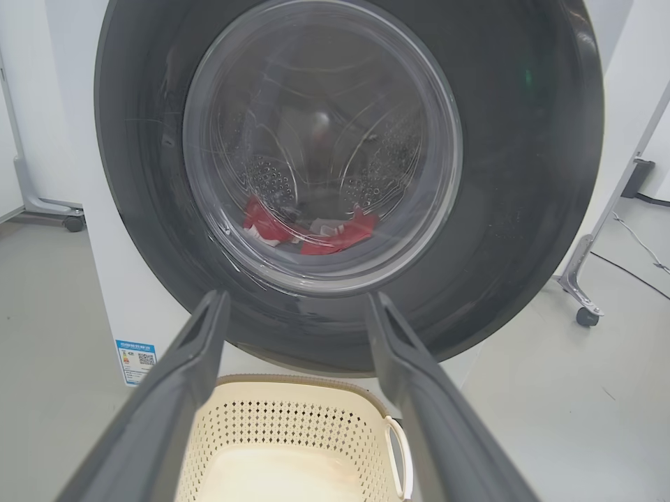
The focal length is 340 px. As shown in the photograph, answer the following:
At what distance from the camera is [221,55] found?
0.352 m

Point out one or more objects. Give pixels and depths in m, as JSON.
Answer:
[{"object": "red clothes", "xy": [338, 242], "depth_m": 0.476}]

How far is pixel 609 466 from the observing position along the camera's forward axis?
609 millimetres

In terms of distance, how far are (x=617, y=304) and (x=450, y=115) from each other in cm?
117.0

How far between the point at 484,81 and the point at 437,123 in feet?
0.210

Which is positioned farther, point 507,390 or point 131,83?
point 507,390

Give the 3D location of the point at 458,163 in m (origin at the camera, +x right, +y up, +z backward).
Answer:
(0.137, 0.097, -0.397)

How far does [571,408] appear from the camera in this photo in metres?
0.721

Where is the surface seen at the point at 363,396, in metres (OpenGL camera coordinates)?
(0.041, -0.207, -0.480)

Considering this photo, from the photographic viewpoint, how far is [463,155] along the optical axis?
0.390 metres

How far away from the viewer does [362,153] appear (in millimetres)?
435

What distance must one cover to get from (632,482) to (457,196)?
0.625 meters

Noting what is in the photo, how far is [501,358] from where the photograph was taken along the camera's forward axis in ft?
2.730

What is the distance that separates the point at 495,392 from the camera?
730mm

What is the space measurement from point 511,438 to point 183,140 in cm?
72.8

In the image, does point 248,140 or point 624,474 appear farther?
point 624,474

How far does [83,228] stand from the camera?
3.263ft

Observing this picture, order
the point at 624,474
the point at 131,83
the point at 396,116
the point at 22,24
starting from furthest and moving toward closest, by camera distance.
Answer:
the point at 22,24, the point at 624,474, the point at 396,116, the point at 131,83
